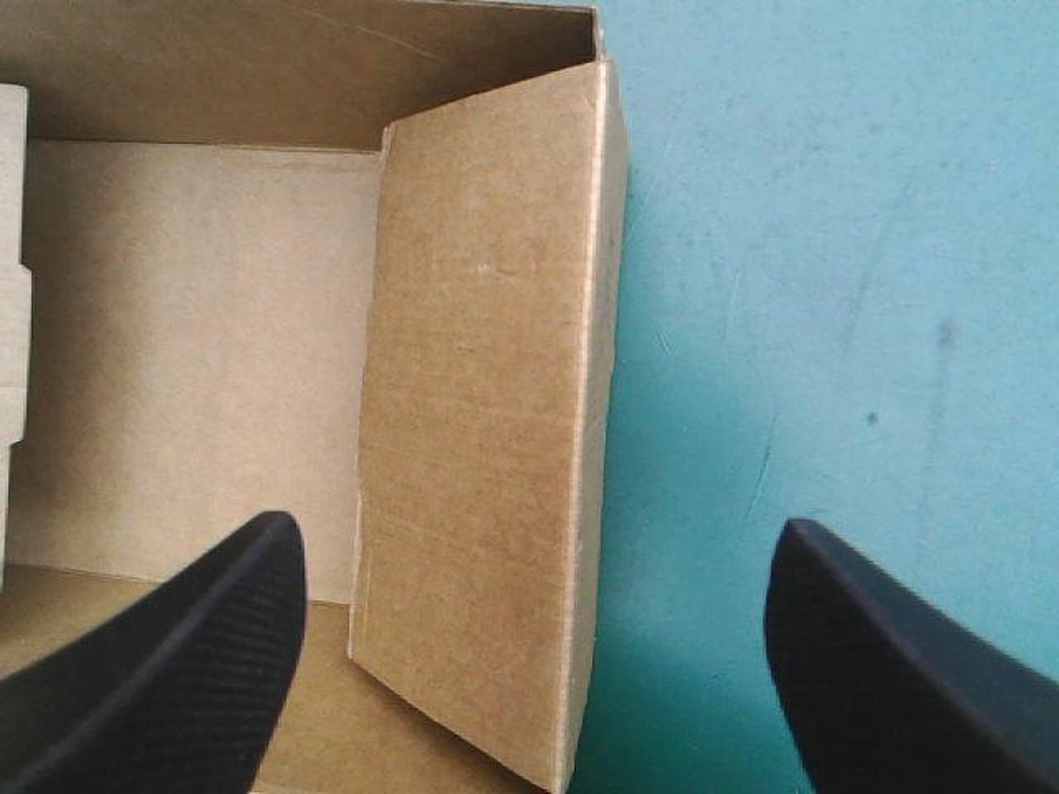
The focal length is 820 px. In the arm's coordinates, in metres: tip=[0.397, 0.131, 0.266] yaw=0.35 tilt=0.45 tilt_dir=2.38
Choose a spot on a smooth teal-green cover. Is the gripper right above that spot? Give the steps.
Smooth teal-green cover: at (839, 310)
Where the gripper would land: (630, 467)
Error right in the image ≈ 0.072 m
Error up in the image ≈ 0.058 m
Image right, in the arm's axes = (cos(yaw), sin(yaw)) = (cos(0.35), sin(0.35)) = (0.939, 0.343)
Image up, in the arm's axes = (-sin(yaw), cos(yaw)) = (-0.343, 0.939)
Move = error right · image right + error up · image up = 0.072 · (0.939, 0.343) + 0.058 · (-0.343, 0.939) = (0.048, 0.079) m
New position = tip + move = (0.397, 0.131) + (0.048, 0.079) = (0.445, 0.210) m
Distance to move = √(0.048² + 0.079²) = 0.092 m
Lined up (within 0.02 m)? 0.092 ≥ 0.02, so no
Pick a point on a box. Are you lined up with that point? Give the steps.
Box: at (321, 227)
Where the gripper would land: (630, 467)
Error right in the image ≈ -0.122 m
Error up in the image ≈ 0.089 m
Image right, in the arm's axes = (cos(yaw), sin(yaw)) = (cos(0.35), sin(0.35)) = (0.939, 0.343)
Image up, in the arm's axes = (-sin(yaw), cos(yaw)) = (-0.343, 0.939)
Move = error right · image right + error up · image up = -0.122 · (0.939, 0.343) + 0.089 · (-0.343, 0.939) = (-0.145, 0.042) m
New position = tip + move = (0.397, 0.131) + (-0.145, 0.042) = (0.252, 0.173) m
Distance to move = √((-0.145)² + 0.042²) = 0.151 m
Lined up (within 0.02 m)? 0.151 ≥ 0.02, so no
